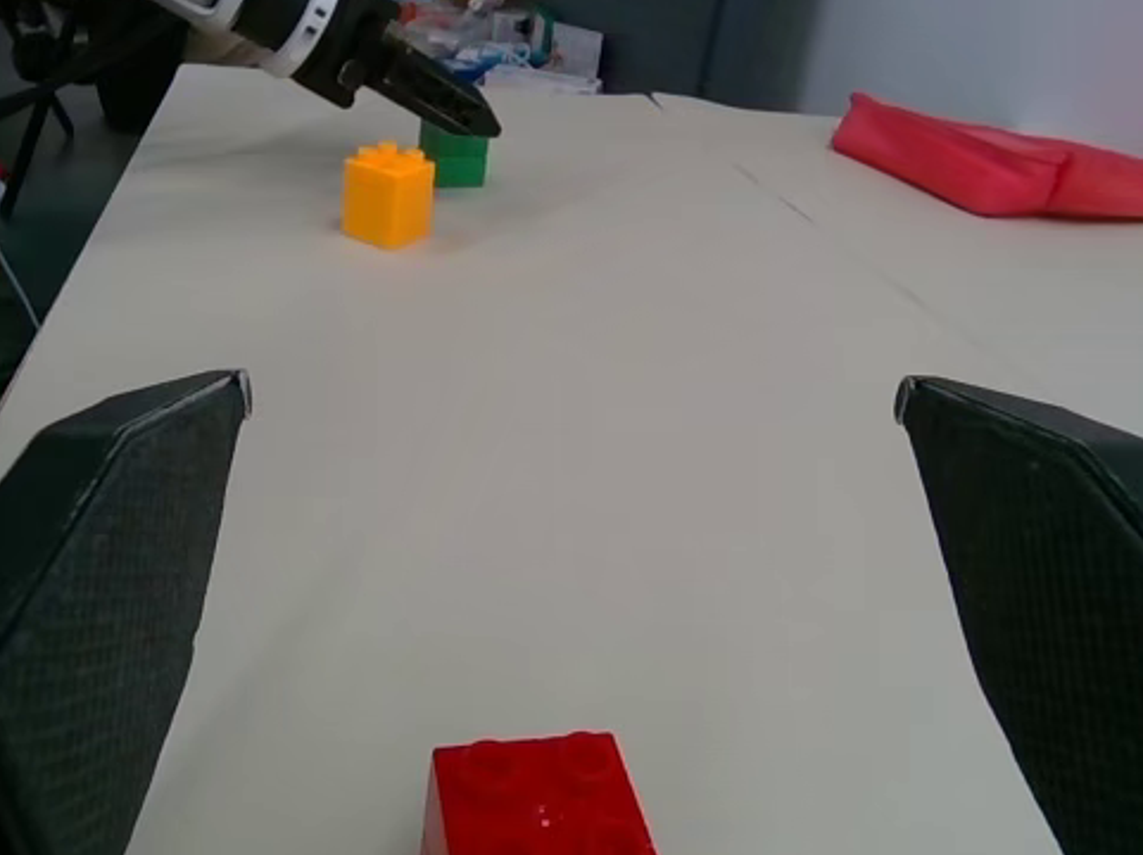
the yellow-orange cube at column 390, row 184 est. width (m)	0.038
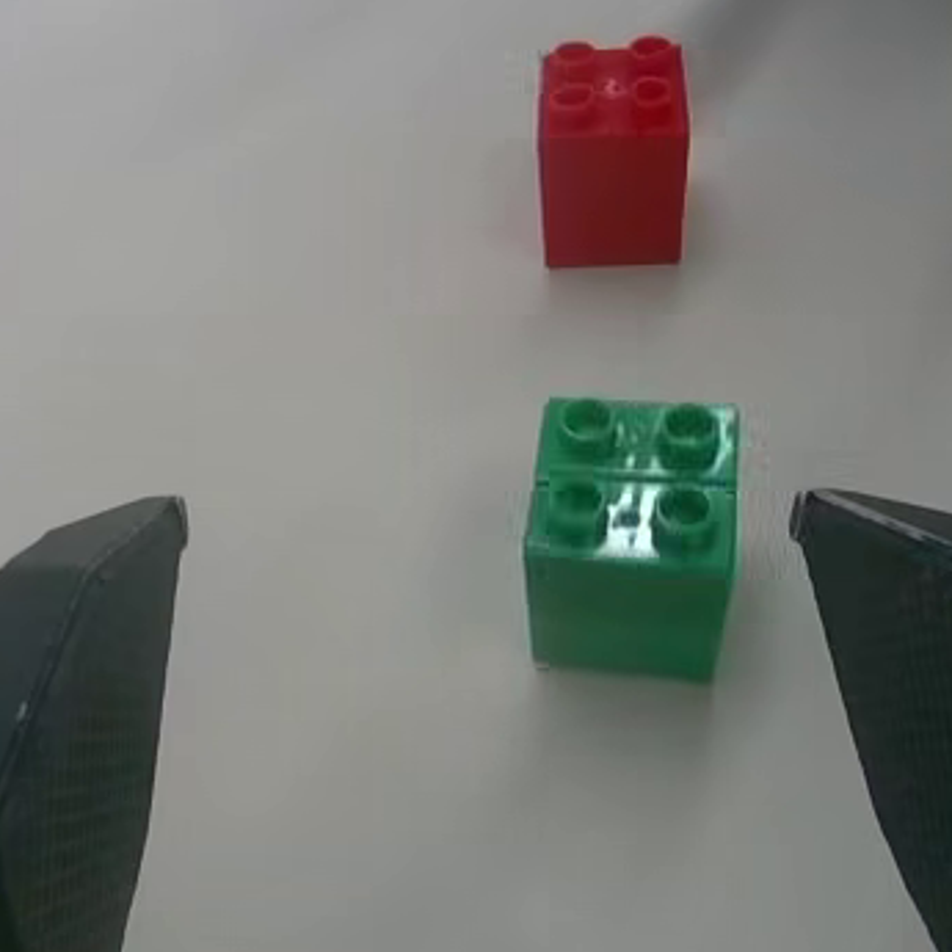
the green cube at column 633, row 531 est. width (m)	0.032
